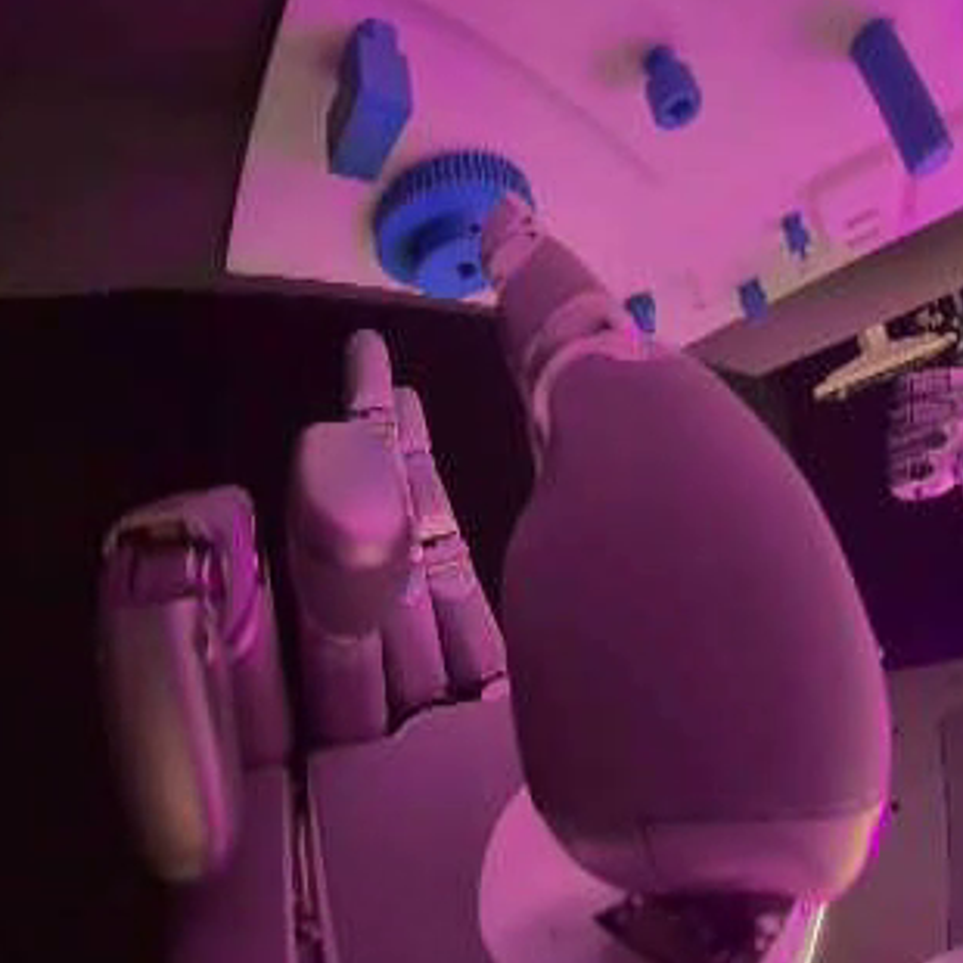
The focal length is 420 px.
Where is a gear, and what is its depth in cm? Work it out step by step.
Location: (442, 222)
Endpoints: (411, 283), (477, 153)
Size in the image = sqrt((477 - 411)^2 + (283 - 153)^2) = 146 px
Actual size ≈ 4.5 cm
Distance = focal length * actual size / size in the image = 420 * 4.5 / 146 = 12.9 cm
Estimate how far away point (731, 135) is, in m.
0.123
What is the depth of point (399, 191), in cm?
12.4
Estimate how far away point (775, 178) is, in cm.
15.9
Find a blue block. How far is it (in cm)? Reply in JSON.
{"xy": [371, 94], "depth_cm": 7.0}
